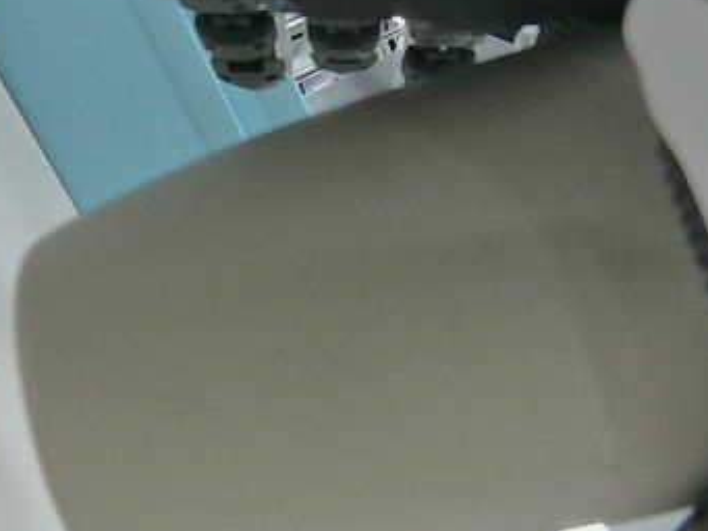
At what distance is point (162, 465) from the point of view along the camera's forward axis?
0.381ft

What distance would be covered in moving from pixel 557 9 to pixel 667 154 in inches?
0.76

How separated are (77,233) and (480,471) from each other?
0.198 ft

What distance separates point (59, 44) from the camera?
431 millimetres

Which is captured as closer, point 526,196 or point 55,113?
point 526,196

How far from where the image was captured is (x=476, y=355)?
0.106 m

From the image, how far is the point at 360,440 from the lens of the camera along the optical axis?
0.361 feet

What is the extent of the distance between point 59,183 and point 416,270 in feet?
1.217

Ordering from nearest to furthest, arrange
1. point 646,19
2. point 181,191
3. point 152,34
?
point 646,19 < point 181,191 < point 152,34

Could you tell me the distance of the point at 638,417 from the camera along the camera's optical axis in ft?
0.342

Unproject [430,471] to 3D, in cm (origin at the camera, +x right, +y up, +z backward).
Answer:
(0.9, -2.4, -11.0)

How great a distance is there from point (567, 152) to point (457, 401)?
30 mm

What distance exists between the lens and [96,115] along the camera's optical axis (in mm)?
443

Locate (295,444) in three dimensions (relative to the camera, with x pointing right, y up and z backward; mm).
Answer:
(-7, -21, -112)

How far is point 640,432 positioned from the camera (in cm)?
10.5

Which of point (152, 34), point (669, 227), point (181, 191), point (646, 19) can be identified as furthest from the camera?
point (152, 34)

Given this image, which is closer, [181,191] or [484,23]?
[484,23]

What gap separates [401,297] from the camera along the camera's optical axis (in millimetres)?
107

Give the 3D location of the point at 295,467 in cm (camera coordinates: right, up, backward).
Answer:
(-0.7, -2.4, -11.3)

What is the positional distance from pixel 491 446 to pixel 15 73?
38.3 centimetres

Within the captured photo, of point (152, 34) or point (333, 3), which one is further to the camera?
point (152, 34)

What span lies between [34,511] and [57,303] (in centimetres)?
16.1

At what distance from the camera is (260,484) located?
0.114 meters
